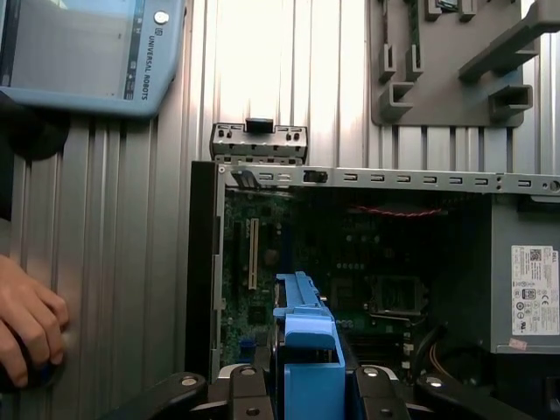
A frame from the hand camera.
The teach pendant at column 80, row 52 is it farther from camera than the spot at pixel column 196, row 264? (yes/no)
yes

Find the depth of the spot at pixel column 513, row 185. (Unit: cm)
Looks like 28.6 centimeters.

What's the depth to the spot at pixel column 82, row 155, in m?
Roughly 0.442 meters.

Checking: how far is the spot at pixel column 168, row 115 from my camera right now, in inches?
It's roughly 17.6 inches from the lens.

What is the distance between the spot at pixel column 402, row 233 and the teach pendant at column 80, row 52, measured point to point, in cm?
roughly 45.5 centimeters

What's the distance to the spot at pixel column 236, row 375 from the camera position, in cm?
It's 10.6 centimeters away.

